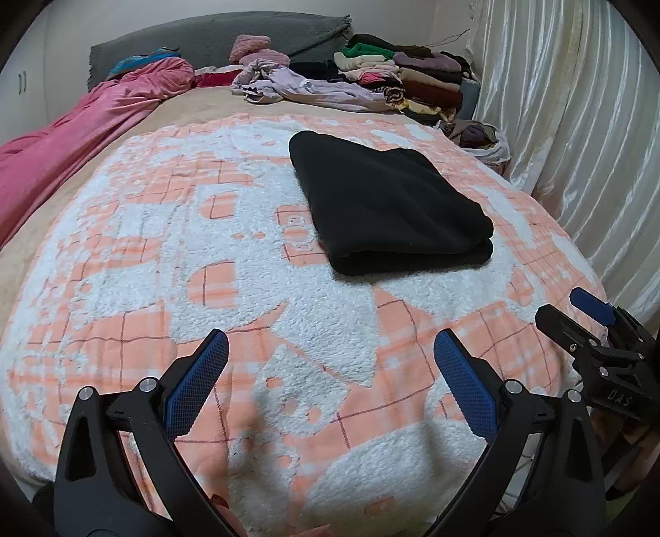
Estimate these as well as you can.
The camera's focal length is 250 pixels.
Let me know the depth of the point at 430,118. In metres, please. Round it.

1.50 m

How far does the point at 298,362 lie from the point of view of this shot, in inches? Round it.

6 in

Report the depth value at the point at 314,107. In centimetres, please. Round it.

75 cm

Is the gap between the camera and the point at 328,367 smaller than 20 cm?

yes

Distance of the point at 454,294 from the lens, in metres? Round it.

0.23 m

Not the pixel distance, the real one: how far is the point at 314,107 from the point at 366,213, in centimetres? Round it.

73 cm

